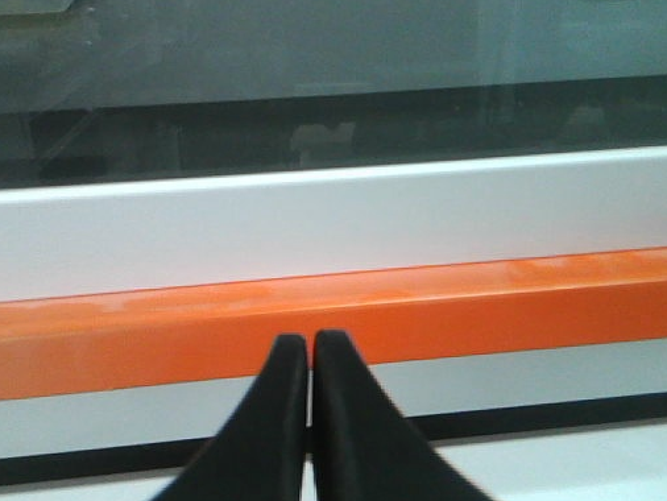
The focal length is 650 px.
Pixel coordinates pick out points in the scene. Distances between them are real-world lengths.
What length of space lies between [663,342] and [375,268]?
4.57 inches

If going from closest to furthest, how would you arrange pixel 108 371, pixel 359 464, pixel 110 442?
1. pixel 359 464
2. pixel 108 371
3. pixel 110 442

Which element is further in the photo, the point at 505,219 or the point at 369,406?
the point at 505,219

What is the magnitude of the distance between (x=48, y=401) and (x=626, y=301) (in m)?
0.198

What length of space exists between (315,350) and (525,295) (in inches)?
5.01

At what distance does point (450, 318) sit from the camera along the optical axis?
21.6 centimetres

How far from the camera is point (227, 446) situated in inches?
3.17

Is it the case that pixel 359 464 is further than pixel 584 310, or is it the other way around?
pixel 584 310

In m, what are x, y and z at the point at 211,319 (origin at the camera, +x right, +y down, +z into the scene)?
(-0.038, 0.022, 0.204)

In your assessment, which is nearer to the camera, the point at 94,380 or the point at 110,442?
the point at 94,380

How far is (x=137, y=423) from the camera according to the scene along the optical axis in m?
0.233

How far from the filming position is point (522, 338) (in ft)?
0.727

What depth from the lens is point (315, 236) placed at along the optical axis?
218 millimetres

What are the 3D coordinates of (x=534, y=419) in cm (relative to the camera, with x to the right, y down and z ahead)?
(7.9, 6.6, 26.4)

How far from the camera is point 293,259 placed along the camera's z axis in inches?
8.68

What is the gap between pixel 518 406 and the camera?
0.259 meters

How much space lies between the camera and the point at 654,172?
0.226 meters

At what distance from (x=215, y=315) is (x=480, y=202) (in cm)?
9.6

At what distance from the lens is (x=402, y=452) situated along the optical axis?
0.079m

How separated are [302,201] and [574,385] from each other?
0.133 metres

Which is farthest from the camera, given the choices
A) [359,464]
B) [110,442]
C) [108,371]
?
[110,442]

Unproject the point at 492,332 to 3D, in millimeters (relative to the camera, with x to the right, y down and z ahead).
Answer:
(52, 27, 220)
